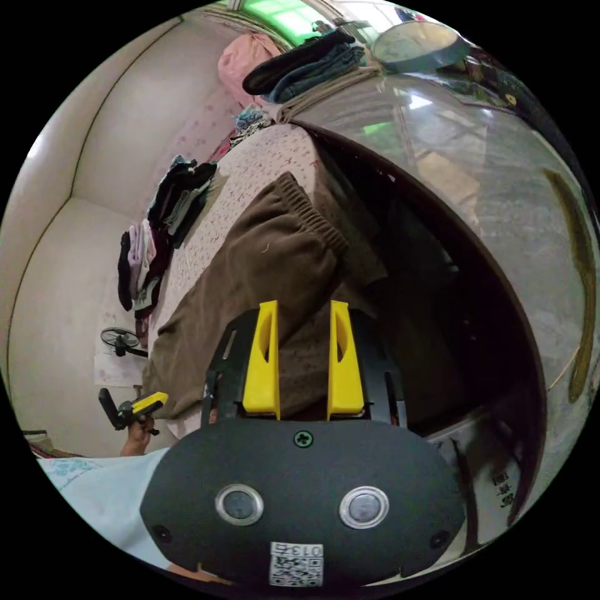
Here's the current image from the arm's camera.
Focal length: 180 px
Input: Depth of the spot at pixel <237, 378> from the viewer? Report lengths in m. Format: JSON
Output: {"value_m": 0.069}
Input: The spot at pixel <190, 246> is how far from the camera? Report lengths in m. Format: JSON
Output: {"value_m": 0.530}
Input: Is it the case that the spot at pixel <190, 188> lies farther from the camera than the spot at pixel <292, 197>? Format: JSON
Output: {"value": true}
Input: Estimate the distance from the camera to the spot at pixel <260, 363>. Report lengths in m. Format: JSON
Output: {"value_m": 0.075}
